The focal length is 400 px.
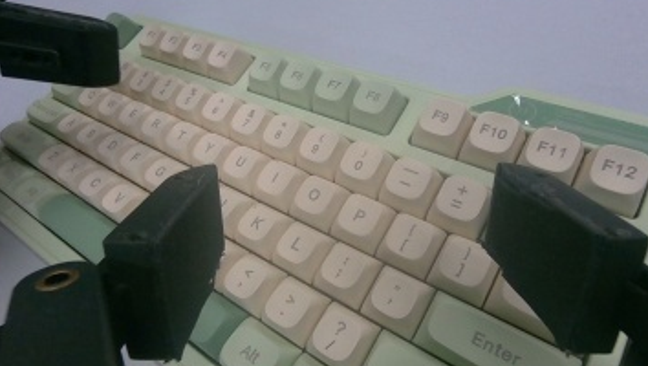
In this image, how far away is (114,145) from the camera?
0.626ft

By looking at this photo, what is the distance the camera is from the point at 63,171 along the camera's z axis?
19.0 centimetres

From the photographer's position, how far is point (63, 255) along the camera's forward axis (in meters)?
0.17

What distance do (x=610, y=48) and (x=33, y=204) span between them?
28.4 centimetres

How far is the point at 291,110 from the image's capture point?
17.7cm

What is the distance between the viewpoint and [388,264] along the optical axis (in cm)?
13.1

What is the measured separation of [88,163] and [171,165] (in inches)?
1.91

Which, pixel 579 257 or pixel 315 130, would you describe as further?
pixel 315 130

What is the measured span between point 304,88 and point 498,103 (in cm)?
7.8

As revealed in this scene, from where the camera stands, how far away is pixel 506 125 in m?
0.13

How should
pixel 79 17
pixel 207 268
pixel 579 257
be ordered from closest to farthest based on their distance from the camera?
pixel 579 257 → pixel 207 268 → pixel 79 17

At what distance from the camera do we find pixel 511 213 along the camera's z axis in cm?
8.5

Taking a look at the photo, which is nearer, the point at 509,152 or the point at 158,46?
the point at 509,152

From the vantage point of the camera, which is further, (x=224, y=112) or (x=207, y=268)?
(x=224, y=112)

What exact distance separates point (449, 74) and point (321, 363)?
15.7 centimetres

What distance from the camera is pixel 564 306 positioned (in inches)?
2.76

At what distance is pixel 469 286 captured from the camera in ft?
0.38

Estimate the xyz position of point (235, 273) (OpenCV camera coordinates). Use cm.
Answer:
(-3.1, 3.2, 13.8)

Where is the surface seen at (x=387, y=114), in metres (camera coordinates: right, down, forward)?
(0.025, -0.027, 0.155)

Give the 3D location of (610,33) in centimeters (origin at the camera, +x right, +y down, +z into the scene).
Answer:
(14.3, -7.4, 19.7)

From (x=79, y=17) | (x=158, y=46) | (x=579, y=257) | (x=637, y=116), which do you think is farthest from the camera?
(x=158, y=46)

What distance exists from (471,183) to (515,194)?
0.154 ft

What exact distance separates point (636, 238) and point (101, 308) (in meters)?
0.08
